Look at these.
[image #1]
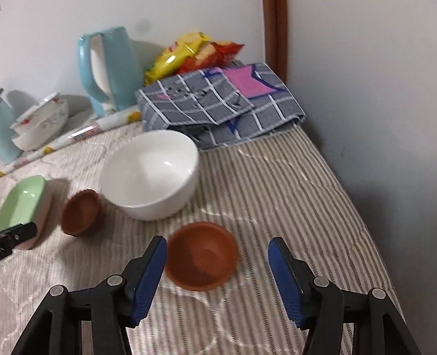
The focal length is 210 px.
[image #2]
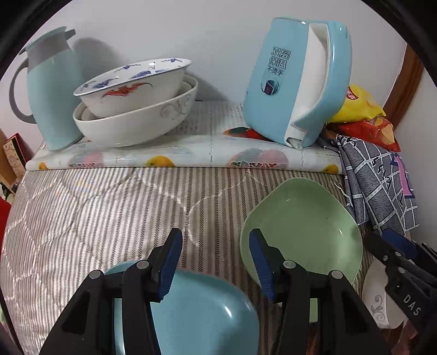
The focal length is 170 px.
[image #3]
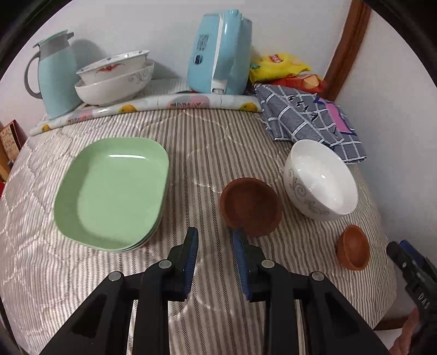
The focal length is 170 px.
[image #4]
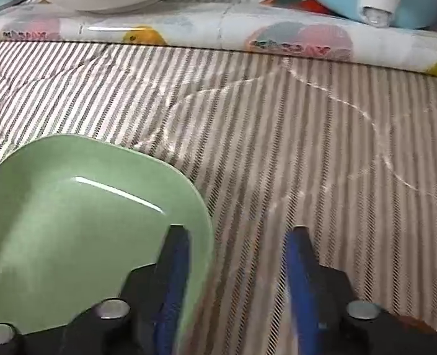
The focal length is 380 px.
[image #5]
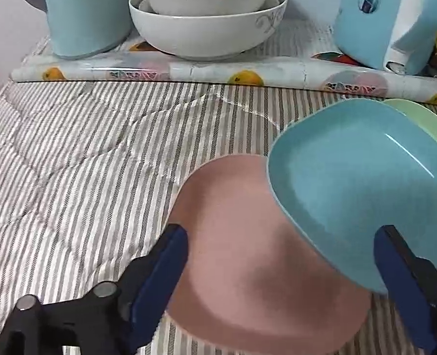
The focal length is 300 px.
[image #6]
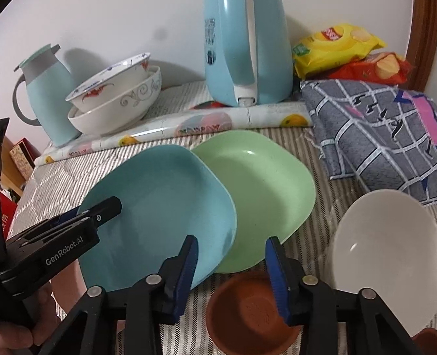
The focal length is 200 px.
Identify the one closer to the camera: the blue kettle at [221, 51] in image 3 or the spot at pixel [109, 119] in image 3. the blue kettle at [221, 51] in image 3
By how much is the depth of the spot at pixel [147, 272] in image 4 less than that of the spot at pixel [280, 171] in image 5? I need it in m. 0.099 m
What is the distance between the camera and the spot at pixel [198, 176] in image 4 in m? 0.238 m
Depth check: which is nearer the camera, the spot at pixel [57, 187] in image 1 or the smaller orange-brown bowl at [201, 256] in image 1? the smaller orange-brown bowl at [201, 256] in image 1
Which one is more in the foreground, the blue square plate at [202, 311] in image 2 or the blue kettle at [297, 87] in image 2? the blue square plate
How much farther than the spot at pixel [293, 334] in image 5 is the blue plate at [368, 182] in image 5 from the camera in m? 0.029 m
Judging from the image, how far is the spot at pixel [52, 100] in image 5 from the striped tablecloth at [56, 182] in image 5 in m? 0.127 m
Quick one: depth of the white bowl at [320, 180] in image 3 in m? 0.226 m
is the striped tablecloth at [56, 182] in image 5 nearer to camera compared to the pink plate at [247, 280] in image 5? no
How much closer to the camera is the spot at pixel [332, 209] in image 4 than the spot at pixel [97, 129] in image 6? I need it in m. 0.064 m
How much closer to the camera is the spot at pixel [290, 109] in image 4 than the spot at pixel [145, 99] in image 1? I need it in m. 0.070 m
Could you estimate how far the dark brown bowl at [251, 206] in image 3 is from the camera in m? 0.200 m
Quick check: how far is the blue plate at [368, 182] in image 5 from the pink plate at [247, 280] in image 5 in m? 0.113 m
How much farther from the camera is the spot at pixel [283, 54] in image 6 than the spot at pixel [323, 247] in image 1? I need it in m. 0.043 m
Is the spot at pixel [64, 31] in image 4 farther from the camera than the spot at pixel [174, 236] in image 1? yes
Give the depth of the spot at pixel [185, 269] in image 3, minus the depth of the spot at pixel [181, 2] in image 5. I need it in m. -0.190 m
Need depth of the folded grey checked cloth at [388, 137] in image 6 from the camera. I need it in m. 0.177 m
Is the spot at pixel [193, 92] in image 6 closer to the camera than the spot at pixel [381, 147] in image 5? no
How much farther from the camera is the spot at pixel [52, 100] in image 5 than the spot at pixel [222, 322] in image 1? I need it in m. 0.161 m
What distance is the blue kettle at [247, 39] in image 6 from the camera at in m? 0.170 m
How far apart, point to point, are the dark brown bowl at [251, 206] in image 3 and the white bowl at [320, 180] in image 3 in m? 0.127 m
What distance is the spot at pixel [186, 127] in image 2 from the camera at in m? 0.259 m
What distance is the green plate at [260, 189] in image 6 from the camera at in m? 0.214 m
